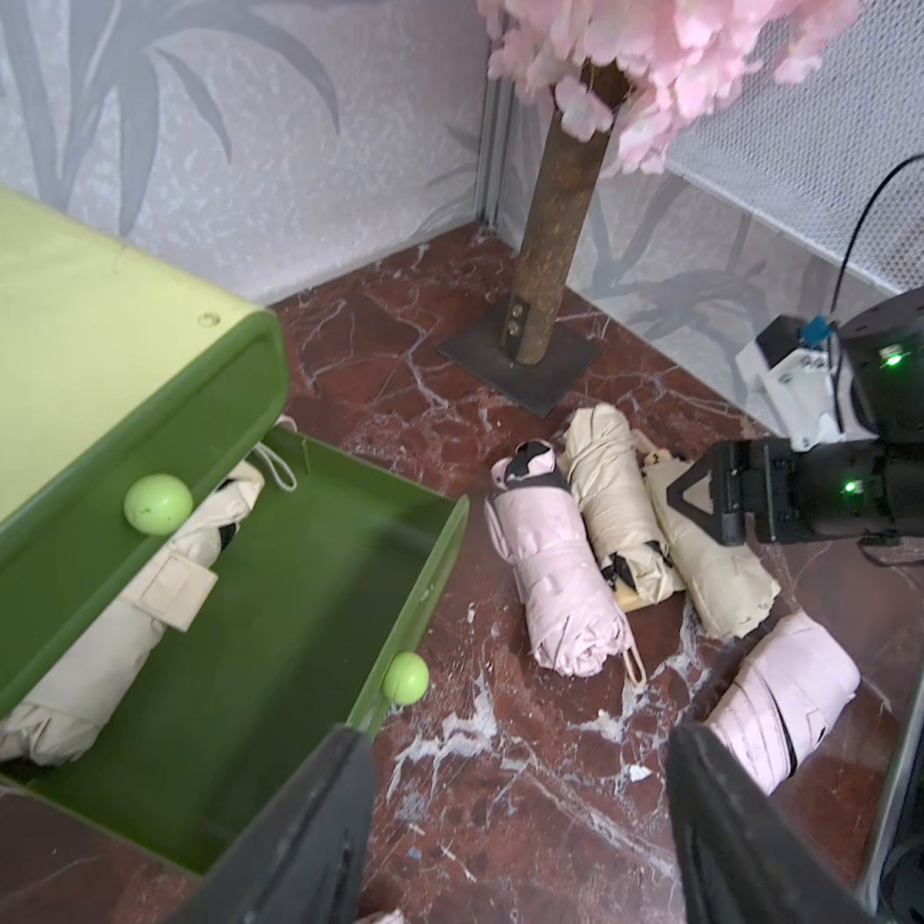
Which way, right or left, should the robot turn its wrist to bring the open drawer at column 264, row 678 to the middle of the picture?
left
Which way, right or left, is the wrong direction to pan the camera to centre the open drawer at column 264, row 678?
right
